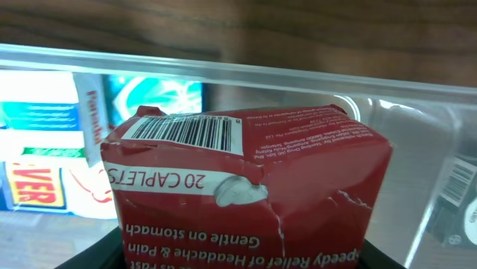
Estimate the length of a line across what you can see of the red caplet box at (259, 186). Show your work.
Real size ≈ 6.5 cm
Edge pixels: (112, 187), (379, 186)
Size in pixels = √((379 − 112)² + (187 − 186)²) = 267 px
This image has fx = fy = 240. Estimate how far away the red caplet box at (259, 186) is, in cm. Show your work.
Distance = focal length × real size / size in pixels = 240 × 6.5 / 267 = 5.8 cm
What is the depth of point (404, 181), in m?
0.185
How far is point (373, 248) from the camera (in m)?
0.062
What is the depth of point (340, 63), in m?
0.161
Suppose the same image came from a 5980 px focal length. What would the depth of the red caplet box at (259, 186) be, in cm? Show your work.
Distance = focal length × real size / size in pixels = 5980 × 6.5 / 267 = 145.6 cm
